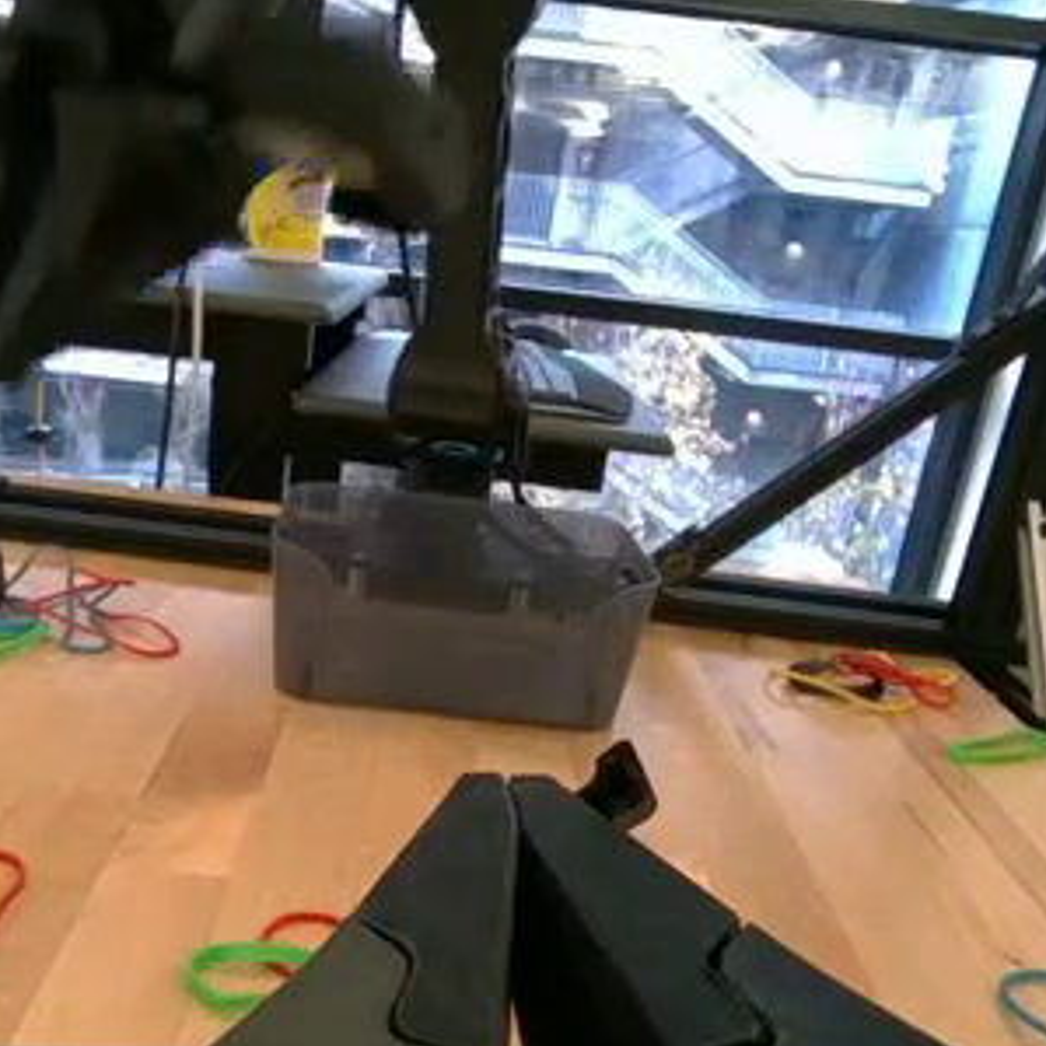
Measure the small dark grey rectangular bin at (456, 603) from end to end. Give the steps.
Actual size: about 18.2 cm
Opposite edges: (275, 586), (644, 625)
Size in the image = sqrt((644 - 275)^2 + (625 - 586)^2) = 371 px
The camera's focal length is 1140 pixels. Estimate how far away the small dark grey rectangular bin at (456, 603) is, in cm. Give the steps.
Depth = focal length * actual size / size in the image = 1140 * 18.2 / 371 = 55.9 cm
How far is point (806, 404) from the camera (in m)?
3.122
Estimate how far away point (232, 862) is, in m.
0.432
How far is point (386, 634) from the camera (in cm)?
55.9
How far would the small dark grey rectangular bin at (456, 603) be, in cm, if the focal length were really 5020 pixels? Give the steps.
Depth = focal length * actual size / size in the image = 5020 * 18.2 / 371 = 246.3 cm
